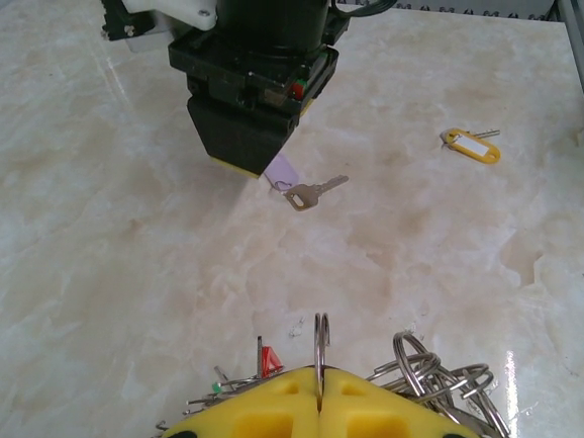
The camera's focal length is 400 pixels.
**Question:** You're trying to reach the pale purple tag at x=281, y=176. Move left or right?
**Answer:** Left

**Question:** The key at x=304, y=196, left of the hand or right of it?
**Answer:** Left

**Question:** How far forward of the tool tip is the key at x=304, y=196, along the tool axis?
**Answer:** 23.3cm

**Question:** depth from camera for the pale purple tag at x=281, y=176
**Answer:** 33.0cm

